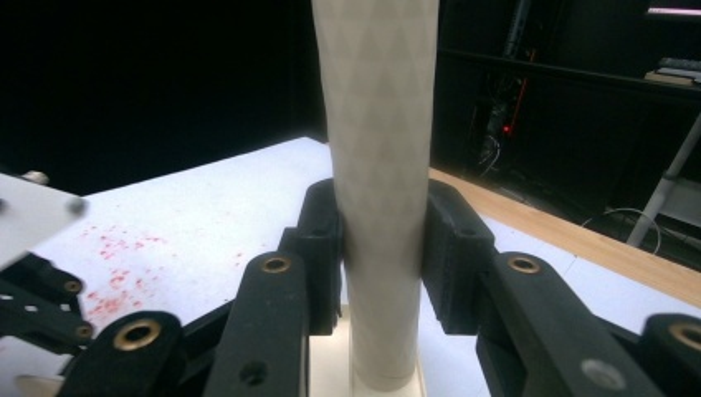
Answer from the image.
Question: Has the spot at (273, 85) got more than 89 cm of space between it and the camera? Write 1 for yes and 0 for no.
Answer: 1

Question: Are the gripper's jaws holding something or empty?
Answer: Holding something

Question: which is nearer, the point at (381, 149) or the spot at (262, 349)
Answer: the spot at (262, 349)

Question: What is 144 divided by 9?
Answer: 16

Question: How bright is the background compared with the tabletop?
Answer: Much darker

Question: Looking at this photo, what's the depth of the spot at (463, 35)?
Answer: 147.8 cm

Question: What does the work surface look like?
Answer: It is a white tabletop with some red marks on it and a wood-coloured strip along one edge.

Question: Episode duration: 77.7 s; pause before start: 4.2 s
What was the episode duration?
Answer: The episode duration was 77.7 s.

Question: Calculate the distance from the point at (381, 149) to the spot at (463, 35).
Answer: 161.9 cm

